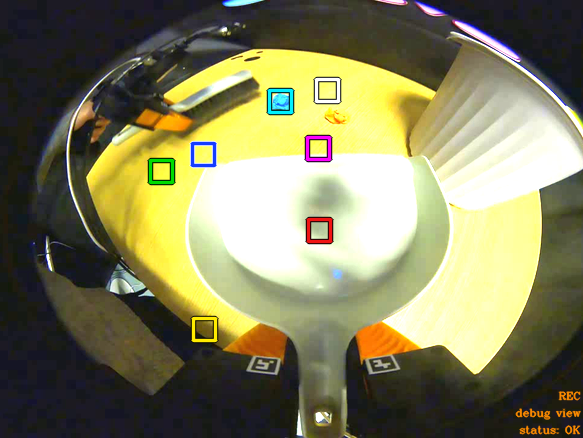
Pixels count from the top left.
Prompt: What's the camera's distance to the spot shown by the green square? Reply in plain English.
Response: The camera sees the spot shown by the green square at a depth of 0.292 meters.

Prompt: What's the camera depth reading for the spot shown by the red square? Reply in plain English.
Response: The distance from the camera to the spot shown by the red square is 0.158 meters.

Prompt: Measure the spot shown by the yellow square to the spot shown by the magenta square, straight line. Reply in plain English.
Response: Between the spot shown by the yellow square and the spot shown by the magenta square, the distance is 0.321 meters.

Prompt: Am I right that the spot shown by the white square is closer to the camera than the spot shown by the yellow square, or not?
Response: No.

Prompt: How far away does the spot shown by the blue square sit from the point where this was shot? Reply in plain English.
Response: The spot shown by the blue square is at a depth of 0.288 meters.

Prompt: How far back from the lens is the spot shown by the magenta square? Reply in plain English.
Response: The depth of the spot shown by the magenta square is 0.268 meters.

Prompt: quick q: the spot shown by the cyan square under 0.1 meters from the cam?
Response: No.

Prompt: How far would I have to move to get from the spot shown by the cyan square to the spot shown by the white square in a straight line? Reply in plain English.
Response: A straight line from the spot shown by the cyan square to the spot shown by the white square would be 0.121 meters long.

